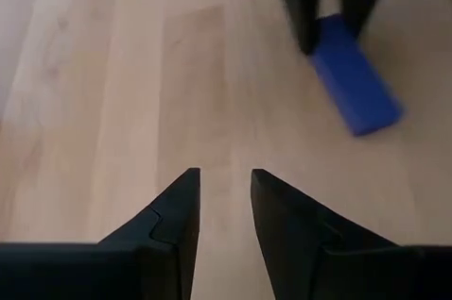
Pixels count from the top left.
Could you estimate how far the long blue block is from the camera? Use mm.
164 millimetres
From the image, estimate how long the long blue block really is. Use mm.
66 millimetres
